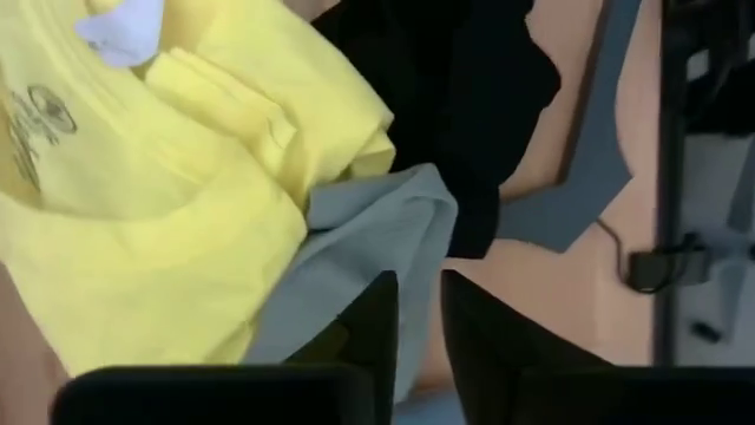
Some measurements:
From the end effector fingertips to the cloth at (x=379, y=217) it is 8.9cm.
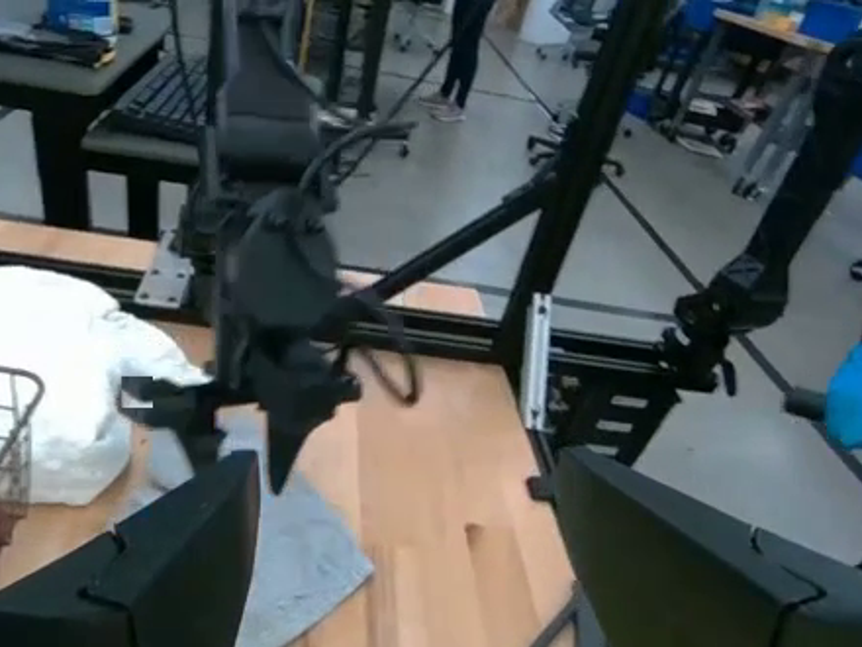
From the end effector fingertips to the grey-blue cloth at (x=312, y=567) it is 41.4cm.
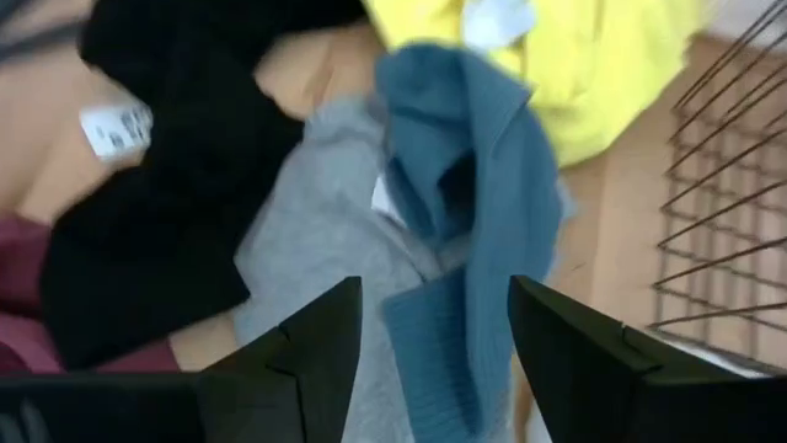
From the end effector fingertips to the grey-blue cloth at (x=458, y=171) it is 10.1cm.
